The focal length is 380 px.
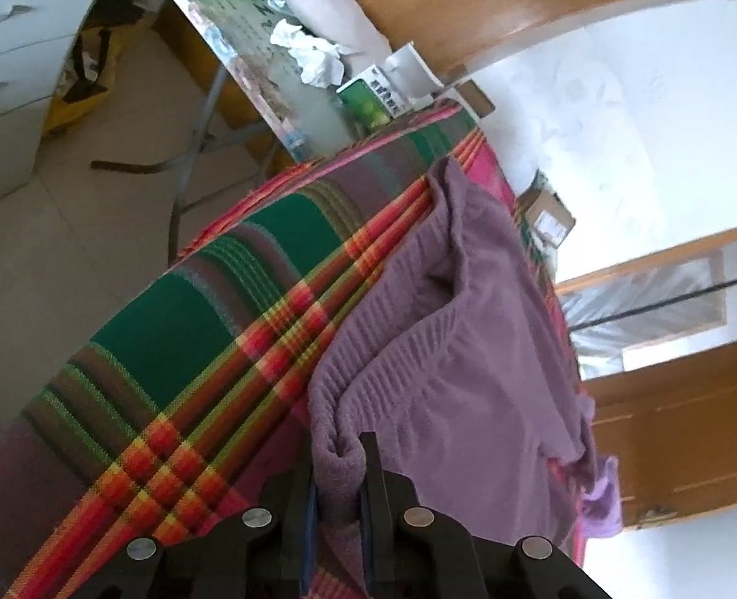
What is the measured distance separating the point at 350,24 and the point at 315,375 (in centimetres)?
58.6

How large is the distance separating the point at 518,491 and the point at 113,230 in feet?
2.902

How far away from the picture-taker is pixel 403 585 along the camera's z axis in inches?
2.36

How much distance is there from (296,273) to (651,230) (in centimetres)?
168.8

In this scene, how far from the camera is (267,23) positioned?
1.410 ft

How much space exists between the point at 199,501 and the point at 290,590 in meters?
0.043

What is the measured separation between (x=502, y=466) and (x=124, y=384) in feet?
0.740

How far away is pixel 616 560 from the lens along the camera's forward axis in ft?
3.585

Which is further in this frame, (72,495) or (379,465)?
(379,465)

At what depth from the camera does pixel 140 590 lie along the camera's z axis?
44 mm

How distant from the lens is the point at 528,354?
32.8cm

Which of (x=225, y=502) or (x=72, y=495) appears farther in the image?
(x=225, y=502)

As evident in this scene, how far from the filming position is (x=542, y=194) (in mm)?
1313

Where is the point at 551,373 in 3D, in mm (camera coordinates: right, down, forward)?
(208, 77, 387)

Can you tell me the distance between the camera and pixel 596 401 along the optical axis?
1.850 metres

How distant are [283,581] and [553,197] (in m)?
1.542

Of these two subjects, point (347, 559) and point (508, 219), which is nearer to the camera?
point (347, 559)

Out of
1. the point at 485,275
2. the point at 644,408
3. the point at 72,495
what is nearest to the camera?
the point at 72,495

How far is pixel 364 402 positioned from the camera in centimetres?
13.7

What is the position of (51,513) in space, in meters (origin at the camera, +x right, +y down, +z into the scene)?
(-0.073, 0.047, 0.054)

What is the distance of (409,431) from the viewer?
0.156 meters

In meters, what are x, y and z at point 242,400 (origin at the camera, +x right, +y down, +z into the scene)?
(-0.039, 0.031, 0.109)

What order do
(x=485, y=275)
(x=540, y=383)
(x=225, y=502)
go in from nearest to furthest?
(x=225, y=502)
(x=485, y=275)
(x=540, y=383)
